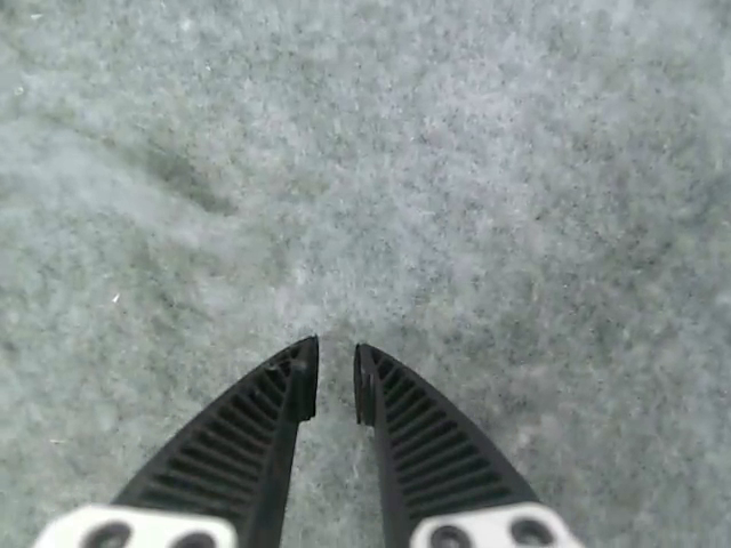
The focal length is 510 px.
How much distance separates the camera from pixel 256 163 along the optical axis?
177 millimetres

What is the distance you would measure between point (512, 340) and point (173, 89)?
14.5 centimetres

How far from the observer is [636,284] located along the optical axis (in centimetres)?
17.7

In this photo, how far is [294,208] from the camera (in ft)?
0.579

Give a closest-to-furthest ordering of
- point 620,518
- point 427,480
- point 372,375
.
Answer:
point 427,480 → point 372,375 → point 620,518

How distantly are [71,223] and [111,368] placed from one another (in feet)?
0.162

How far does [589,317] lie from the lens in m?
0.175

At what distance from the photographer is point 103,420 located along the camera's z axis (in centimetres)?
16.3

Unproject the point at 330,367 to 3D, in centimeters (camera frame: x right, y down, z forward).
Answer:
(-1.5, 3.1, 17.3)

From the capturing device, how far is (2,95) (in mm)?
171

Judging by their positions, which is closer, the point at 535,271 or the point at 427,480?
the point at 427,480

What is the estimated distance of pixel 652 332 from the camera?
0.575ft

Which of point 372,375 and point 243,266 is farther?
point 243,266

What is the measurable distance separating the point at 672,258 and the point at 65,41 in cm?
22.2

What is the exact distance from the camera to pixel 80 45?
178 mm

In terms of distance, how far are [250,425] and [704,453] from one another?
0.154m

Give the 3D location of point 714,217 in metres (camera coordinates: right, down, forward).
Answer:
(0.118, -0.020, 0.180)

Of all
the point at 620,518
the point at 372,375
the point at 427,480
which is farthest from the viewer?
the point at 620,518

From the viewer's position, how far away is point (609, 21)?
18.5 cm

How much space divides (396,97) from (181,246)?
9.0 cm

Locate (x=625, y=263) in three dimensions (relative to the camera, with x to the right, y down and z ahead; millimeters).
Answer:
(85, -4, 177)

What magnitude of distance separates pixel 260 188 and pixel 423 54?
0.075 m

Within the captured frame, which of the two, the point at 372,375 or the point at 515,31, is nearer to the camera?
the point at 372,375
